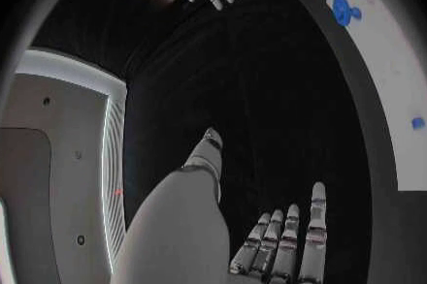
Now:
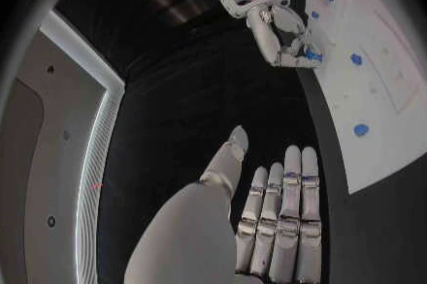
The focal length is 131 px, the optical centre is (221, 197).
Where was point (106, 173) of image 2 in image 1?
[124, 176]
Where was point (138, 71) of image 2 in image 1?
[136, 66]
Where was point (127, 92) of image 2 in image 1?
[130, 90]
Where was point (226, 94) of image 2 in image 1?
[236, 64]
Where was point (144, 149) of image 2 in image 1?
[158, 144]
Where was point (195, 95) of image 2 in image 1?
[202, 73]
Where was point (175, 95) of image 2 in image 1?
[179, 79]
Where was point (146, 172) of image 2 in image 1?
[163, 167]
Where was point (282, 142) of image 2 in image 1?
[309, 111]
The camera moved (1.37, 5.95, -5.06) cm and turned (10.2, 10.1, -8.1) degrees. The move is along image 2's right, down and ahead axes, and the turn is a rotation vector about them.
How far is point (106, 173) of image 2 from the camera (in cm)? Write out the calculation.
Match in image 1: (124, 176)
Lens distortion: too large to triangulate
Depth by eye ≈ 96.9 cm
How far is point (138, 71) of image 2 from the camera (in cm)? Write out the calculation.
Match in image 1: (136, 66)
Lens distortion: too large to triangulate
Depth by eye ≈ 104.3 cm
